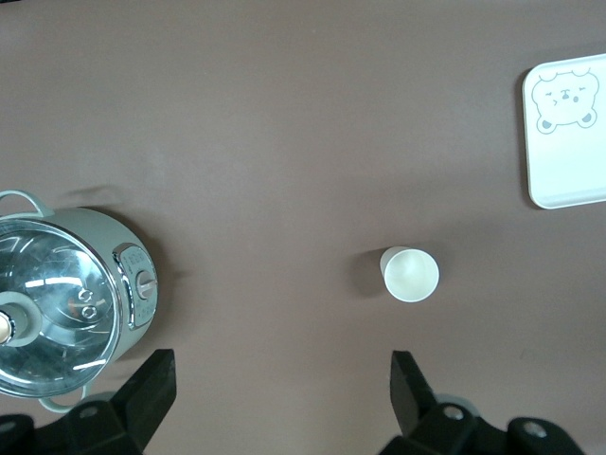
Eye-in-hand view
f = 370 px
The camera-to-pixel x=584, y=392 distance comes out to 627 mm.
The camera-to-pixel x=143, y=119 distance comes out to 567 mm.
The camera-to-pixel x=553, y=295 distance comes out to 605 mm.
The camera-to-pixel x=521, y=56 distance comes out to 556 mm.
